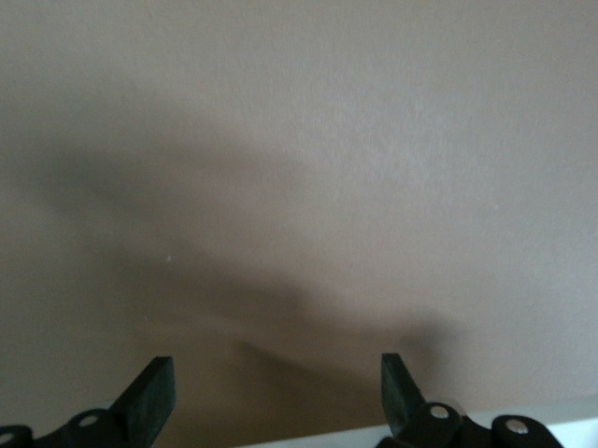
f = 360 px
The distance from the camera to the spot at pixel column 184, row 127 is 0.166 m.
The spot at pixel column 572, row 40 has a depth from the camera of 0.174 m.
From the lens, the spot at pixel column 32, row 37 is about 0.151 m away.
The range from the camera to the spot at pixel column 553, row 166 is 0.189 m.
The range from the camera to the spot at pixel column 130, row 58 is 0.157 m.
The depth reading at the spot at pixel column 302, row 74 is 0.166 m.
